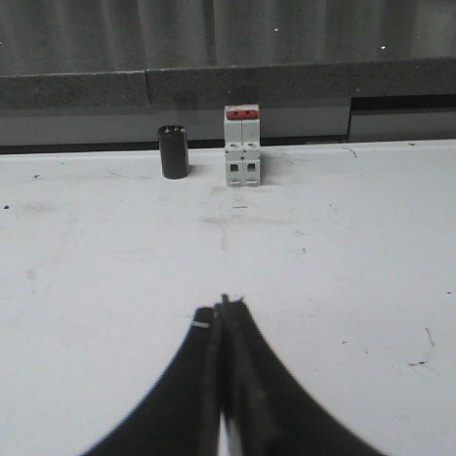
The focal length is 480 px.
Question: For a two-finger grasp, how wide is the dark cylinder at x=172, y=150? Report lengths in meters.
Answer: Close to 0.03 m.

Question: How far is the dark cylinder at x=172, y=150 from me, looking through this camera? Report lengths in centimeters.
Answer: Depth: 50 cm.

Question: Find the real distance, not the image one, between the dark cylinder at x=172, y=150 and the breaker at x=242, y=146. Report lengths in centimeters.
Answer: That's roughly 8 cm.

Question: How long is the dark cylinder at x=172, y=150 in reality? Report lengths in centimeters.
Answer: close to 6 cm

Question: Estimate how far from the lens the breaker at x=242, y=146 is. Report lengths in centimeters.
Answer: Around 47 cm.

